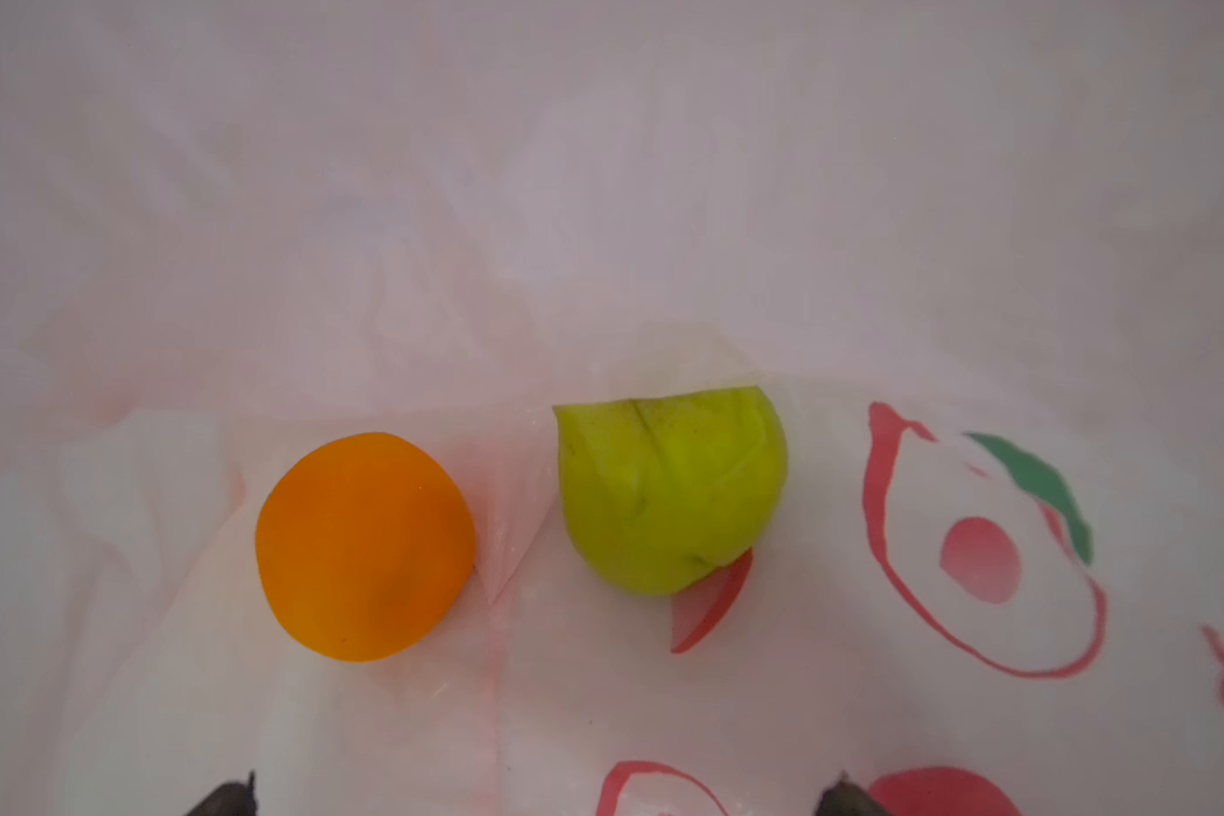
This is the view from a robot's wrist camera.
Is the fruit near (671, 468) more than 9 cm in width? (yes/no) no
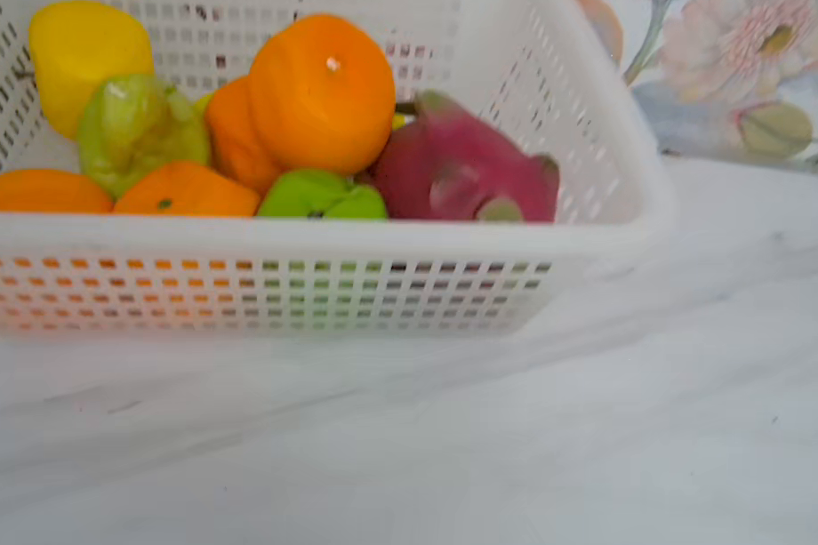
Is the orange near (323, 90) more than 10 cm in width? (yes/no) no
